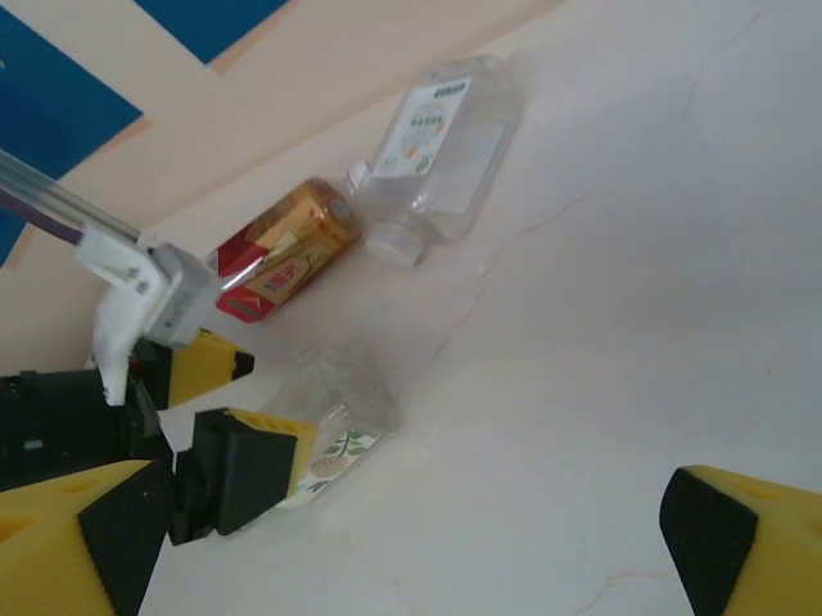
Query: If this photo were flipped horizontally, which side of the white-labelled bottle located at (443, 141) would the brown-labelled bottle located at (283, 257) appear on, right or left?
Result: right
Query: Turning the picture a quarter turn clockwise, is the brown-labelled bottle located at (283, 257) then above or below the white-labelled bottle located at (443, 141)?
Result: above
